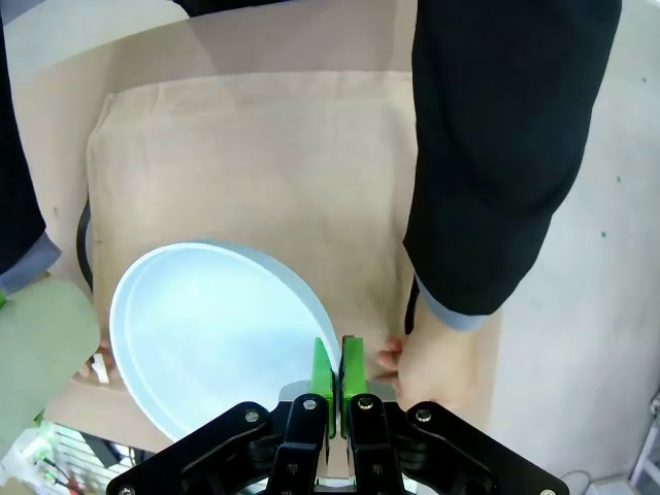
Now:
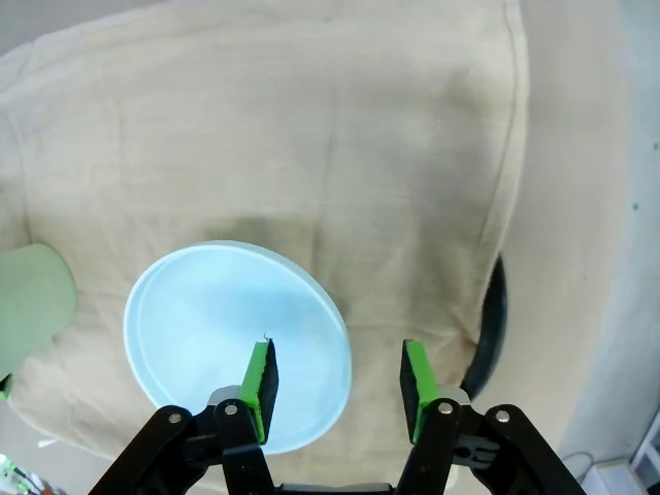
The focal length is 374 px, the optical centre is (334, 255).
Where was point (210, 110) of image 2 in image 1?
[280, 140]
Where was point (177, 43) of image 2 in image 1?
[262, 106]
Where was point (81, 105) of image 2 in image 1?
[202, 133]
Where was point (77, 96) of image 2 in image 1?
[199, 128]
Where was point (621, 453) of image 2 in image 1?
[618, 470]
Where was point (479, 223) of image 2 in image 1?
[412, 190]
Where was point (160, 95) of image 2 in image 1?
[252, 131]
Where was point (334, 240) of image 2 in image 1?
[342, 203]
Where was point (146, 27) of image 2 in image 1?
[243, 95]
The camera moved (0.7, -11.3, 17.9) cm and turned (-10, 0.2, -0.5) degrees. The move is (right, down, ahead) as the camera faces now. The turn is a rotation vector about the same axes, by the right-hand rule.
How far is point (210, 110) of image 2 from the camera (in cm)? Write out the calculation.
Same point in image 1: (280, 140)
Lens distortion: too large to triangulate
Depth by eye ≈ 18.1 cm
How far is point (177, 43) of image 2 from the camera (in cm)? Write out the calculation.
Same point in image 1: (262, 106)
Lens distortion: too large to triangulate
Depth by eye ≈ 17.1 cm
